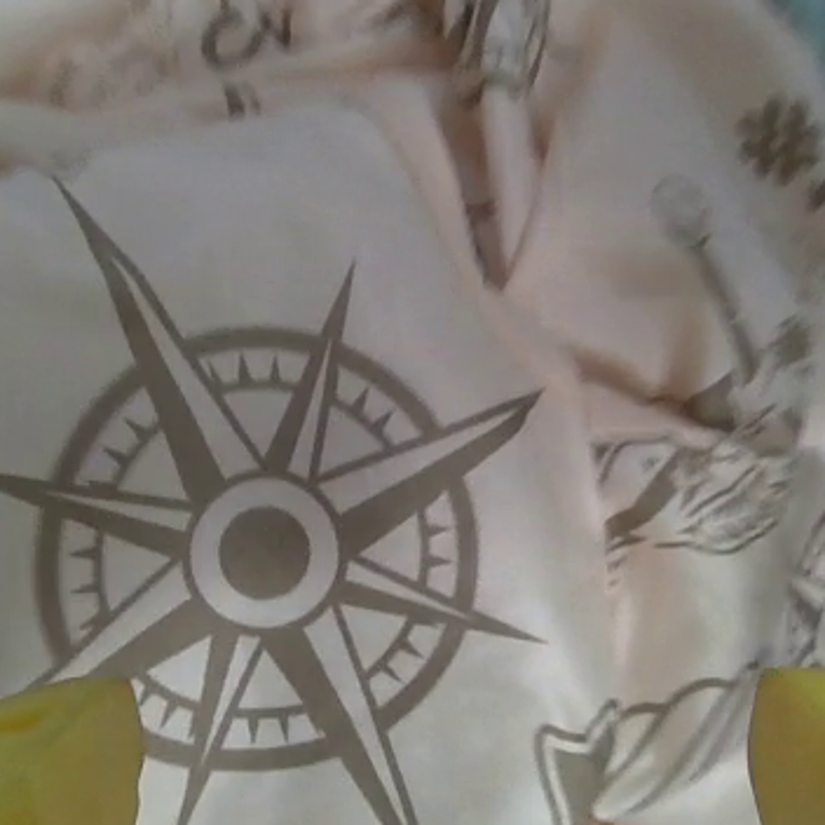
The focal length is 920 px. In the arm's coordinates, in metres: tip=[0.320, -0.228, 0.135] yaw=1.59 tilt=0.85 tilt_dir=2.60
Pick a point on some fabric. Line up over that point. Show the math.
Fabric: at (301, 308)
Spot straight below the gripper: (239, 682)
Gap right in the image ≈ 0.004 m
Gap up in the image ≈ 0.060 m
Image right, in the arm's axes = (cos(yaw), sin(yaw)) = (cos(1.59), sin(1.59)) = (-0.019, 1.000)
Image up, in the arm's axes = (-sin(yaw), cos(yaw)) = (-1.000, -0.019)
Move = gap right × image right + gap up × image up = 0.004 × (-0.019, 1.000) + 0.060 × (-1.000, -0.019) = (-0.060, 0.003) m
Goal = tip + move = (0.320, -0.228) + (-0.060, 0.003) = (0.260, -0.225) m
Distance to move = √((-0.060)² + 0.003²) = 0.060 m
Lined up already (within 0.02 m)? 0.060 ≥ 0.02, so no
